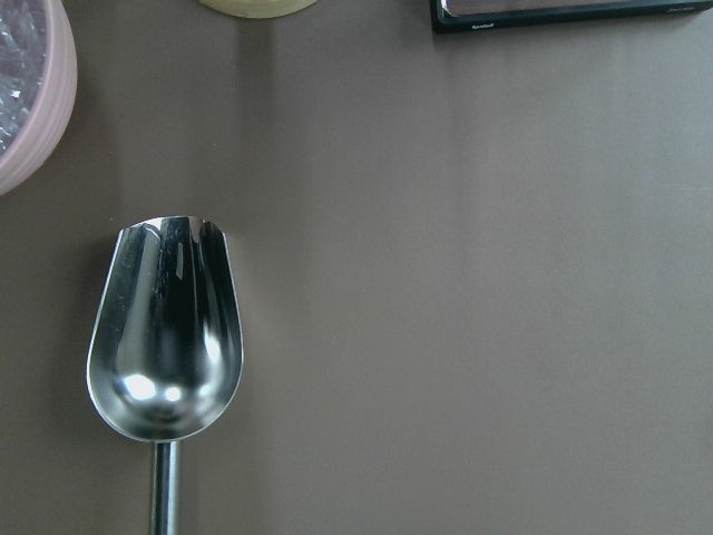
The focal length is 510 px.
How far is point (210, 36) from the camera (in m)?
0.364
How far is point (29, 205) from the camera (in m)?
0.359
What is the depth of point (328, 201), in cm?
36.9
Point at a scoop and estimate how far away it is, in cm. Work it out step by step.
Position in the image: (164, 362)
Opposite edges: (88, 356), (236, 390)
Span in pixels = sqrt((236 - 88)^2 + (390 - 356)^2) = 152 px
Actual span ≈ 9.6 cm
Depth = focal length * actual span / span in pixels = 510 * 9.6 / 152 = 32.2 cm
